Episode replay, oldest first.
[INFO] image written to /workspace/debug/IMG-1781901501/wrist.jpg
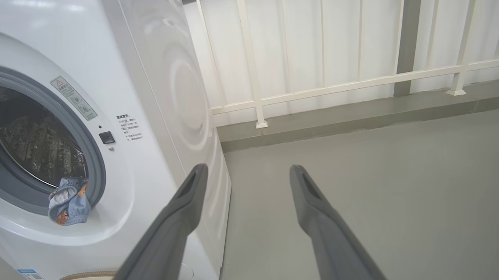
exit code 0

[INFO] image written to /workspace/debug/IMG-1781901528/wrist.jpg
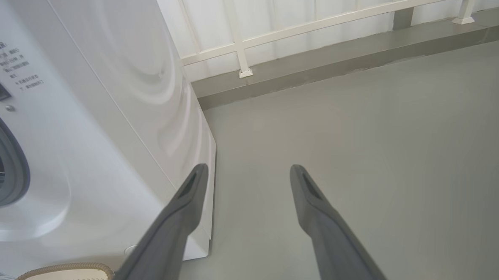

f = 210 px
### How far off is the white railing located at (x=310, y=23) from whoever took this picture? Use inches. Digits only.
42.8

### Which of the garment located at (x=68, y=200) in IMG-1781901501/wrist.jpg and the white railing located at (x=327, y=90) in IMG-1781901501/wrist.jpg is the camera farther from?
white railing

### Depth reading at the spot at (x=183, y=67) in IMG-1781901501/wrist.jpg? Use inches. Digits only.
22.0

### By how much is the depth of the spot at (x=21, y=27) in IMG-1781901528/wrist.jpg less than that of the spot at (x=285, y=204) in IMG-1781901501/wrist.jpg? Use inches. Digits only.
24.2

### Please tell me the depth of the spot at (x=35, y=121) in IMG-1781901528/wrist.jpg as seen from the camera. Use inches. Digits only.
9.6

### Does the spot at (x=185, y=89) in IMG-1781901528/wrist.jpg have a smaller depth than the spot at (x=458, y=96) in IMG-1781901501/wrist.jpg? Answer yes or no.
Yes

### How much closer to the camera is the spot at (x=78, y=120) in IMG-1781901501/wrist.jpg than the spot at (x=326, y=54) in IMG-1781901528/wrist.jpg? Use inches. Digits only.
31.6

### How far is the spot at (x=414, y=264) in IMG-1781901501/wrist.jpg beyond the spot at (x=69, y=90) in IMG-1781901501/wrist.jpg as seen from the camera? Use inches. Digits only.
6.7

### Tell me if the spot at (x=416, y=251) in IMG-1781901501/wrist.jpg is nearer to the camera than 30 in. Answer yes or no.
Yes

